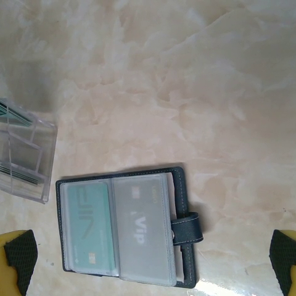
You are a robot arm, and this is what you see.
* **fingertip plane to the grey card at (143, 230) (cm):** 9.8
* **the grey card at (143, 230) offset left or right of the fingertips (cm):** 0.8 left
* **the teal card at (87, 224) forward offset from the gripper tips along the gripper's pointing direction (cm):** 12.5
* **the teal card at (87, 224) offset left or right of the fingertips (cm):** 6.7 left
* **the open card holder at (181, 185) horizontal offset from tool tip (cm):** 2.5 right
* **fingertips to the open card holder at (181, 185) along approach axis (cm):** 10.8
